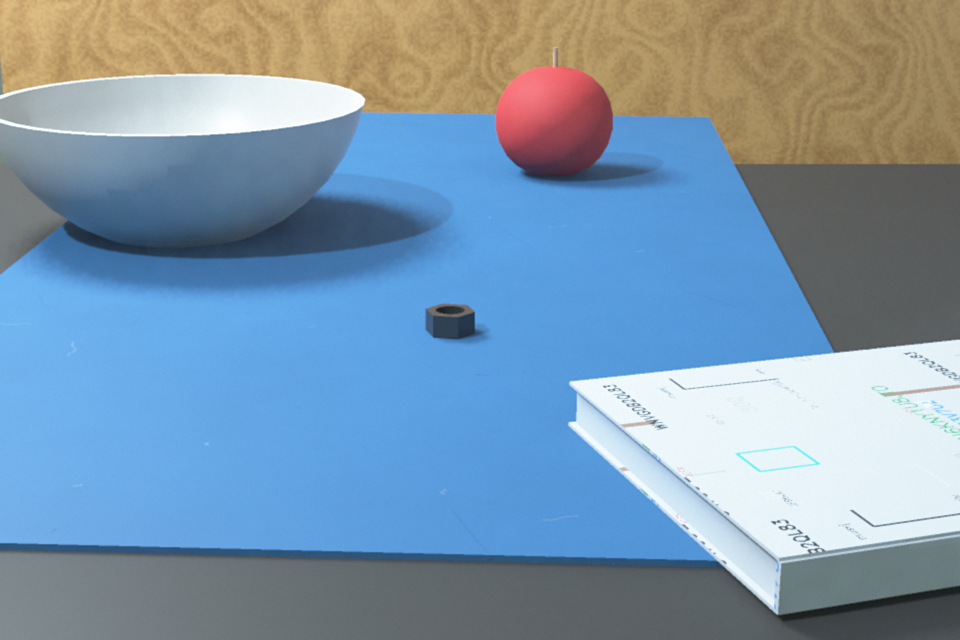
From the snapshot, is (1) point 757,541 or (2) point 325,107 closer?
(1) point 757,541

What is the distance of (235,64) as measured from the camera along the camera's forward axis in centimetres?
123.4

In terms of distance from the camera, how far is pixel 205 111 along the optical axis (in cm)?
80.4

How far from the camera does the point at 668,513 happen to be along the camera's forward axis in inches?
17.12

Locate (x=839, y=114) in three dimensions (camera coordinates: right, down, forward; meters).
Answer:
(0.280, -0.160, 1.259)

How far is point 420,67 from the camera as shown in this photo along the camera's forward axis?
4.064 ft

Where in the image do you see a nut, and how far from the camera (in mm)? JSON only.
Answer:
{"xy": [450, 321], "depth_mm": 582}

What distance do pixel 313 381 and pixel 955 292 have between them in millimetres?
275

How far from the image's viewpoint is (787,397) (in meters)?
0.484

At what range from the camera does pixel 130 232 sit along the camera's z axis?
0.691 metres

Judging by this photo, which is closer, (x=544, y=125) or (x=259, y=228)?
(x=259, y=228)

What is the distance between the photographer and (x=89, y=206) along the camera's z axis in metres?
0.677

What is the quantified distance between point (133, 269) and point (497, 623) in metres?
0.342

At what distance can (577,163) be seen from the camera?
0.838 meters

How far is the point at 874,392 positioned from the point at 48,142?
1.160 feet

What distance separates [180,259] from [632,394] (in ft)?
0.892

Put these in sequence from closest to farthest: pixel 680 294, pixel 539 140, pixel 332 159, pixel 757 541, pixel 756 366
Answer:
pixel 757 541
pixel 756 366
pixel 680 294
pixel 332 159
pixel 539 140

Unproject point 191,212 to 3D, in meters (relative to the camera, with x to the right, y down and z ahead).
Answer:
(-0.120, -0.045, 0.676)
